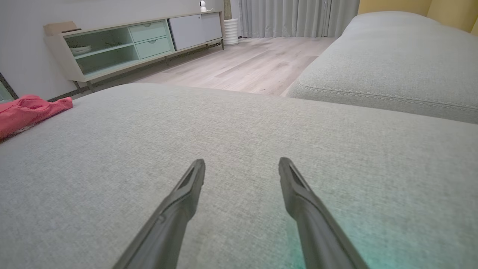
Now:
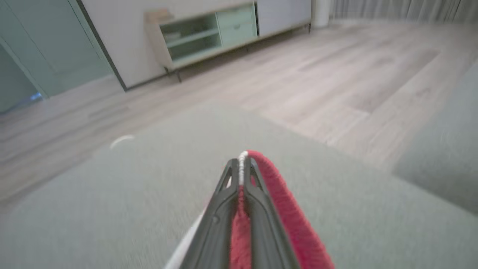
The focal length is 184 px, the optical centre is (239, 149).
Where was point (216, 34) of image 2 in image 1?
[131, 47]
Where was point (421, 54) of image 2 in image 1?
[307, 59]
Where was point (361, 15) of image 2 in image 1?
[263, 35]
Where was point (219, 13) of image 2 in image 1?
[132, 27]
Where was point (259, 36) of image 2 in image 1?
[176, 50]
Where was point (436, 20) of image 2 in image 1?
[316, 37]
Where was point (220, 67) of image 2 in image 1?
[140, 80]
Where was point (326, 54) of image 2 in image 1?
[238, 64]
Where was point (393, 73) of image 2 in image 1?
[288, 72]
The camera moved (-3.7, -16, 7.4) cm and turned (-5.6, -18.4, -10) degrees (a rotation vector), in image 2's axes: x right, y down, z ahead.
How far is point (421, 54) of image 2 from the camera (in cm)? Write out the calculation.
Same point in image 1: (307, 59)
Lens distortion: too large to triangulate
Depth by eye ≈ 137.5 cm
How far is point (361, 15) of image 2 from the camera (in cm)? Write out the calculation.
Same point in image 1: (263, 35)
Lens distortion: too large to triangulate
Depth by eye ≈ 272.5 cm
